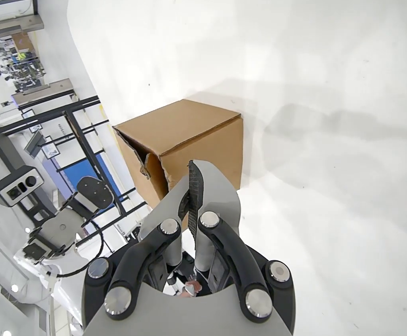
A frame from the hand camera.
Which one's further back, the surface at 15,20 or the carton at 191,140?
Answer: That would be the surface at 15,20.
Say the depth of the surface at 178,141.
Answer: Its depth is about 0.13 m.
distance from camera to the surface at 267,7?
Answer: 0.10 m.
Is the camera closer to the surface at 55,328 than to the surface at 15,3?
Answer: No.
